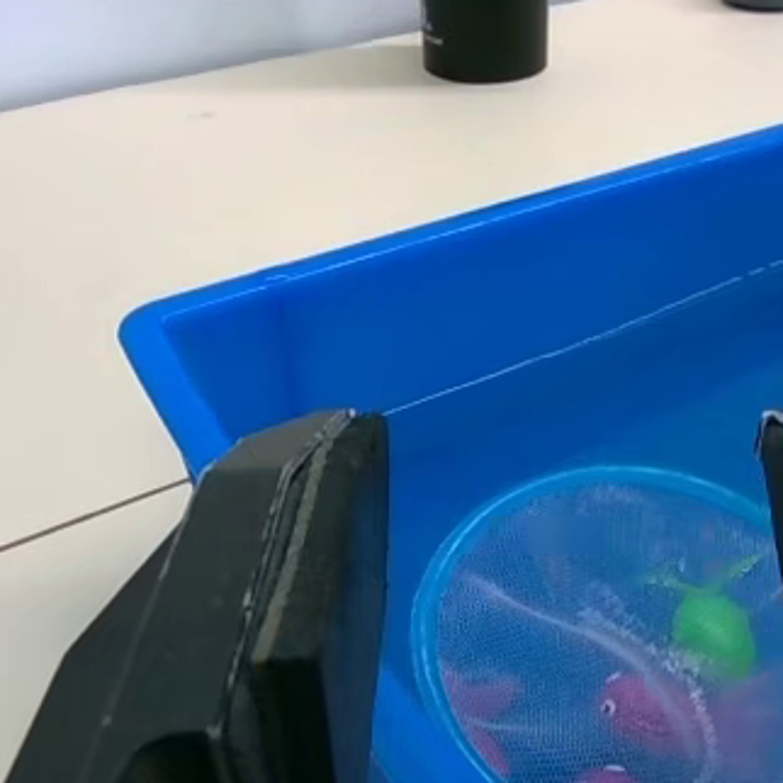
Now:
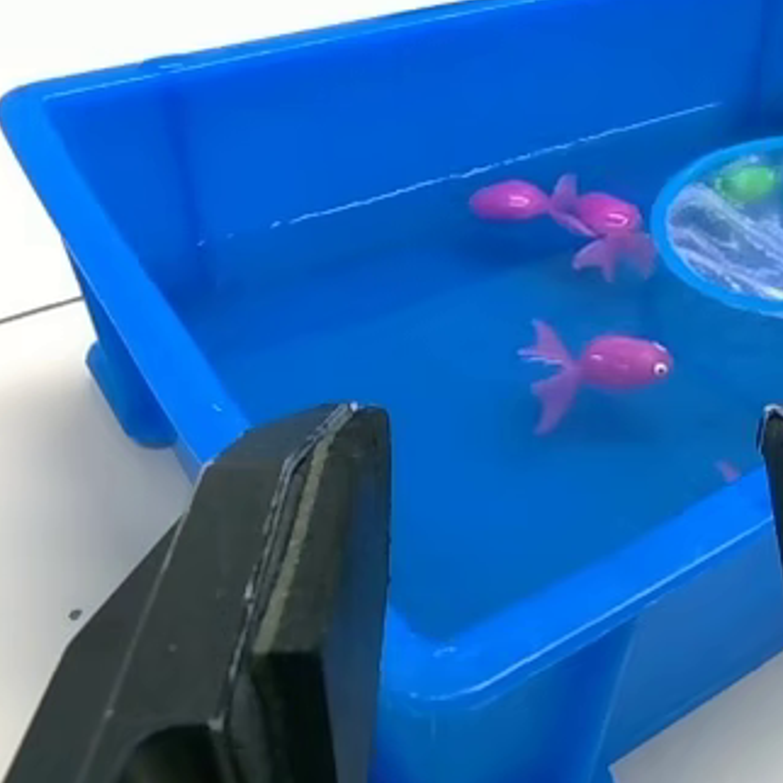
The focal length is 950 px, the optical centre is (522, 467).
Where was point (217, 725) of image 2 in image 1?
on the gripper
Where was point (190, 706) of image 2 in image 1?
on the gripper
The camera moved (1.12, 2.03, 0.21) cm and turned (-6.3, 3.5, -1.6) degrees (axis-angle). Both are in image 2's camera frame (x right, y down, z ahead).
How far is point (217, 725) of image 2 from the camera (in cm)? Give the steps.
Match in image 1: it moves with the camera, so can't triangulate
Depth by eye ≈ 5.4 cm
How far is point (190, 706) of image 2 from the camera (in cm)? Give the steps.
Match in image 1: it moves with the camera, so can't triangulate
Depth by eye ≈ 5.5 cm
